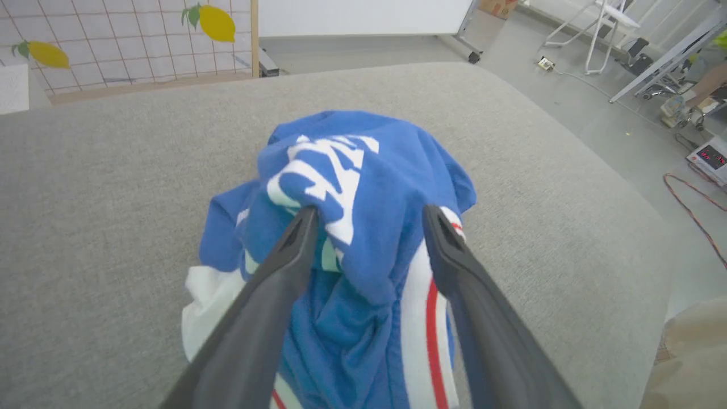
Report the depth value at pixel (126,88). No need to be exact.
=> 62 centimeters
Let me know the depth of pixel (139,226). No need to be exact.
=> 17 centimeters
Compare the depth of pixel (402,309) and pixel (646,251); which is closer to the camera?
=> pixel (402,309)
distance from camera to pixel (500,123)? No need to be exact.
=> 41 centimeters
